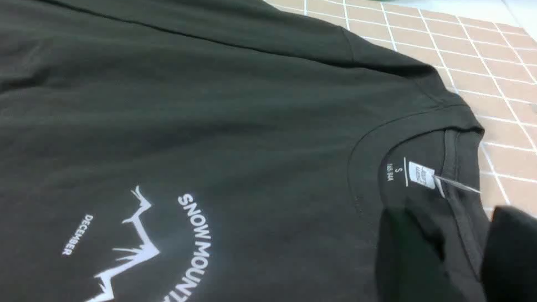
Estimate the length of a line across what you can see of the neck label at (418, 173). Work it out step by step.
Real span ~ 2.0 cm
Opposite edges: (408, 170), (434, 180)
Span in pixels = sqrt((434 - 408)**2 + (180 - 170)**2) = 28 px
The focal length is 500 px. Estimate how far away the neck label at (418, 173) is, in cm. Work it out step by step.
Depth = focal length * real span / span in pixels = 500 * 2.0 / 28 = 35.7 cm
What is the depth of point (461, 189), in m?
0.368
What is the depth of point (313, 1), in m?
0.592
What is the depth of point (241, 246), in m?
0.296
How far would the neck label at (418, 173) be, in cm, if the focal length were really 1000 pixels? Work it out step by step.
Depth = focal length * real span / span in pixels = 1000 * 2.0 / 28 = 71.4 cm
